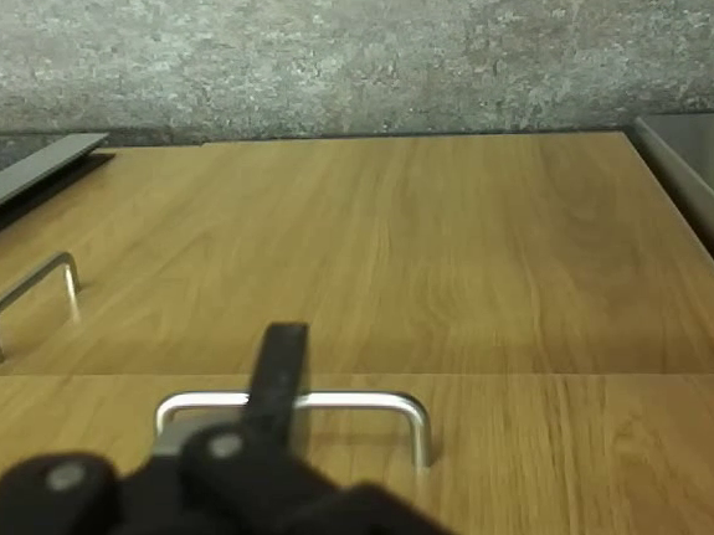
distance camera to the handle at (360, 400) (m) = 0.340
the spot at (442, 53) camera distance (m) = 1.009
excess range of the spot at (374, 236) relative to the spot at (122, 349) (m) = 0.149
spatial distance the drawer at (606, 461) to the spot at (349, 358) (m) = 0.170
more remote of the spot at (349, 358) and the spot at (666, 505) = spot at (349, 358)
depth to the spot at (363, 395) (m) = 0.341
